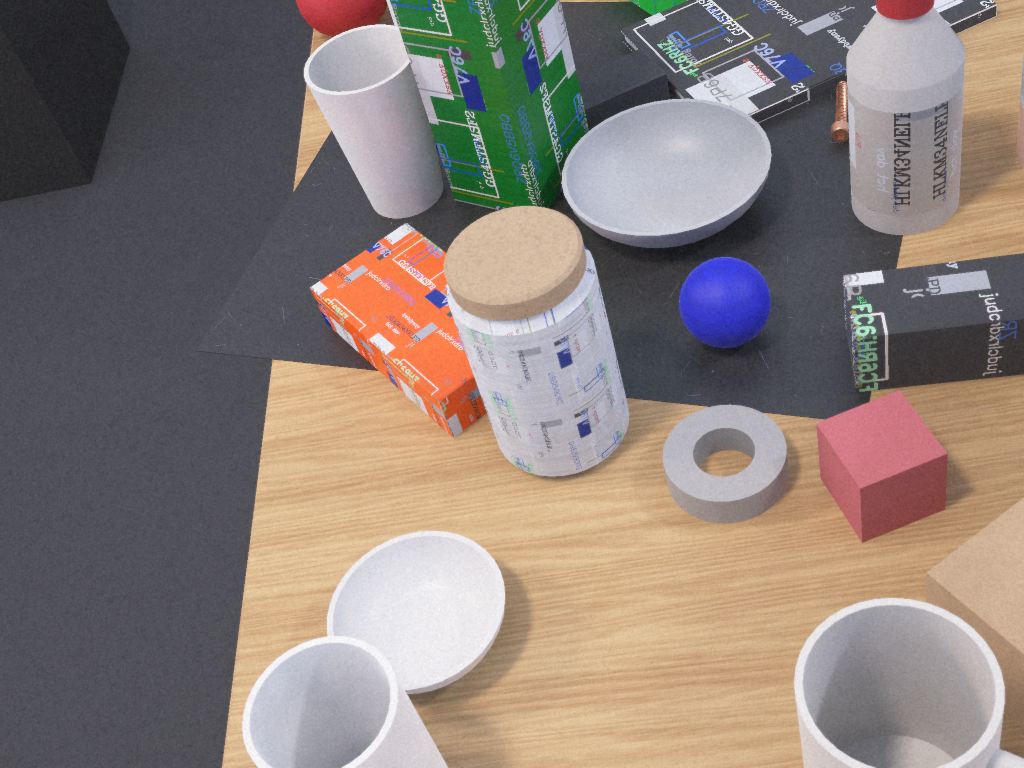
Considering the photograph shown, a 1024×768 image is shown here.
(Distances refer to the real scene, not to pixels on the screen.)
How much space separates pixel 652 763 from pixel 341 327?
343 millimetres

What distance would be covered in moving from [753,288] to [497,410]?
15.8cm

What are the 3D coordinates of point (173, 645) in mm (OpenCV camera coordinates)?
(-465, 359, 1811)

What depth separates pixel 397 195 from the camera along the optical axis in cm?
87.7

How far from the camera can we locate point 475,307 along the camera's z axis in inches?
24.70

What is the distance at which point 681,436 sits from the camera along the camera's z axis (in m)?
0.693

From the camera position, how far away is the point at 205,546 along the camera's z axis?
1.917 m

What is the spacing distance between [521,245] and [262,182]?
6.320 feet

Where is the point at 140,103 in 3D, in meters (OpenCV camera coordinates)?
(-0.778, -0.588, 2.762)

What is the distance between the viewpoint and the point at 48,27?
2527 mm

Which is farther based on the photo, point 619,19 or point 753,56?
point 619,19

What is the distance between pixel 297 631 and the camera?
687 mm

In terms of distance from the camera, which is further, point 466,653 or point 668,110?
point 668,110

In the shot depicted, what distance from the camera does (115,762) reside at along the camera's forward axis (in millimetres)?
1707

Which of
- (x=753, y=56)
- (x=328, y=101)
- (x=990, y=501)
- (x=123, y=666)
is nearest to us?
(x=990, y=501)

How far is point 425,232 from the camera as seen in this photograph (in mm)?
879

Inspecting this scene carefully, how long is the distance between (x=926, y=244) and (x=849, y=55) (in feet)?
0.402
